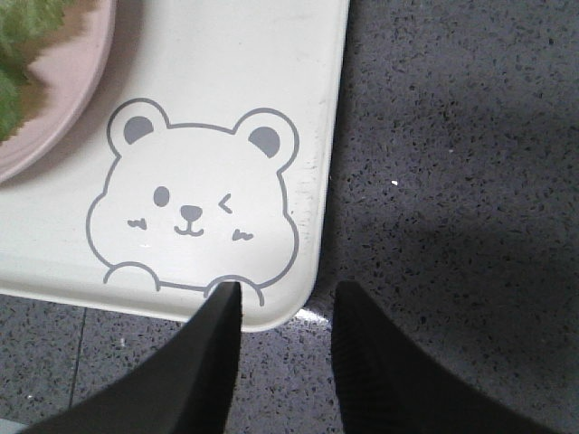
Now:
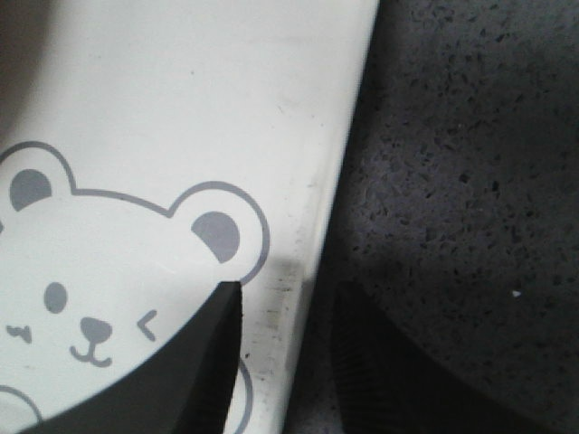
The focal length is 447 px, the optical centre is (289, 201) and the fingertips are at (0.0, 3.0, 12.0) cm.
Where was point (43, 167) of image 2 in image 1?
[146, 114]
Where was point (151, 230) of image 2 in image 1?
[222, 143]
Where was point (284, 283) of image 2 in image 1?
[311, 164]
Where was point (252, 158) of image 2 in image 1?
[283, 91]
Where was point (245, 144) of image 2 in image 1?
[277, 83]
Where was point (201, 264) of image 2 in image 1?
[257, 160]
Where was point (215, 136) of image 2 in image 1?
[258, 80]
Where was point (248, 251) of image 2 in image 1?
[286, 148]
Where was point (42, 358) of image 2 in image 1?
[155, 238]
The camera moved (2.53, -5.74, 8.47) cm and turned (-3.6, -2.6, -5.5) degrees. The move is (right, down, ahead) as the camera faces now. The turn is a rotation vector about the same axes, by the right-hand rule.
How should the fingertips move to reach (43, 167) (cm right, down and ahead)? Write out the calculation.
Match in image 1: (146, 114)
Lens distortion: small
With the camera's turn undone = (146, 114) rotated by (3.6, 2.6, 5.5) degrees = (176, 73)
Disparity in x = 176 - 43 = 133 px
Pixels from centre = 176 - 289 = -113 px
Depth = (focal length × move right - pixels from centre × move ahead) / disparity = (447 × 2.53 - (-113) × 8.47) / 133 = (1130.91 - (-957.11)) / 133 = 2088.02 / 133 = 15.7 cm
Right of the camera = (x - centre x) × depth / focal length = (43 - 289) × 15.7 / 447 = -8.6 cm
Down from the camera = (y - centre y) × depth / focal length = (167 - 201) × 15.7 / 447 = -1.2 cm
Offset = (right, down, depth) - fingertips = (-8.6, -1.2, 15.7) - (0.0, 3.0, 12.0) = (-8.6, -4.2, 3.7) cm
Between the fingers? no
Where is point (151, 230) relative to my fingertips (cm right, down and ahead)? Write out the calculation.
Match in image 1: (222, 143)
Lens distortion: small
With the camera's turn undone = (222, 143) rotated by (3.6, 2.6, 5.5) degrees = (249, 109)
Disparity in y = 109 - 230 = -121 px
Pixels from centre = 109 - 201 = -92 px
Depth = (focal length × move down - pixels from centre × move ahead) / disparity = (447 × (-5.74) - (-92) × 8.47) / (-121) = (-2565.78 - (-779.24)) / (-121) = -1786.54 / (-121) = 14.8 cm
Right of the camera = (x - centre x) × depth / focal length = (151 - 289) × 14.8 / 447 = -4.6 cm
Down from the camera = (y - centre y) × depth / focal length = (230 - 201) × 14.8 / 447 = 1.0 cm
Offset = (right, down, depth) - fingertips = (-4.6, 1.0, 14.8) - (0.0, 3.0, 12.0) = (-4.6, -2.0, 2.8) cm
Between the fingers? no
